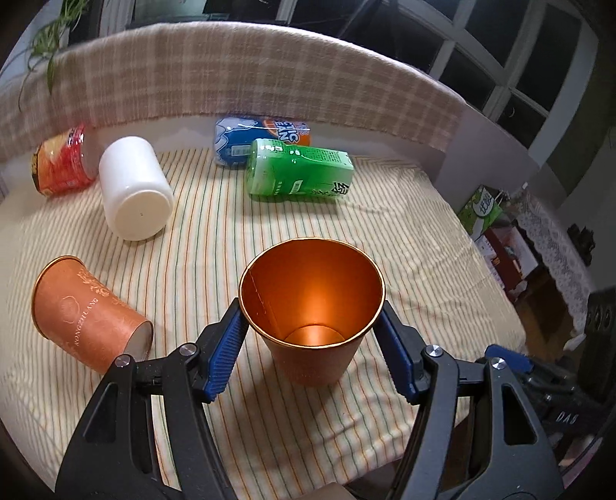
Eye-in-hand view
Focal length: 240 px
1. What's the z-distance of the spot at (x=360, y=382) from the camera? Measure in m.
Maybe 0.171 m.
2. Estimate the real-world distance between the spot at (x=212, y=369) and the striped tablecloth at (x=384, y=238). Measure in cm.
About 26.0 cm, straight-line.
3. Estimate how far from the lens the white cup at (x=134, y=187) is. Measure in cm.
I'd say 15.2 cm.
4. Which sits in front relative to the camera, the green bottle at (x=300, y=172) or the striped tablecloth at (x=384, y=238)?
Should be the green bottle.
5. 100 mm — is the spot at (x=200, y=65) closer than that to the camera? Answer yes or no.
no
